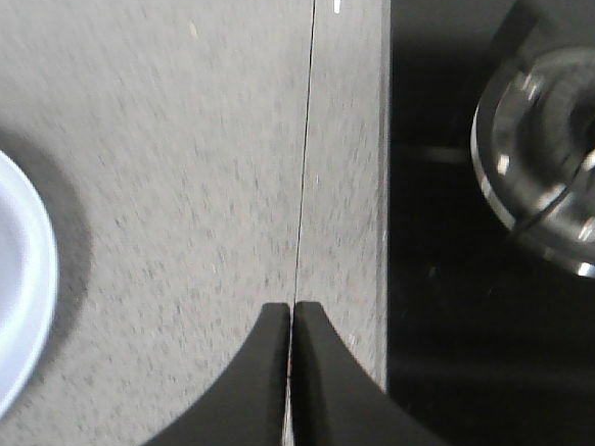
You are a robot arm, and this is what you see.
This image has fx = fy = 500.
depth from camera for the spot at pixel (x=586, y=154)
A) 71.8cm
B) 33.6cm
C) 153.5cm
B
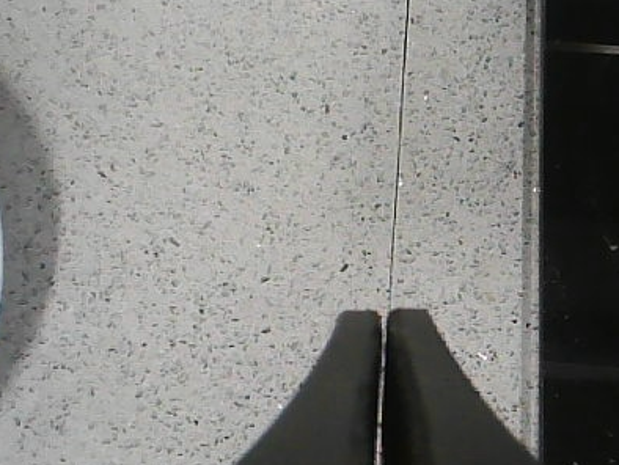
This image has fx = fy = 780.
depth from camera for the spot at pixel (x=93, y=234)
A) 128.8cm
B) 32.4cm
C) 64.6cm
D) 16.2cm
B
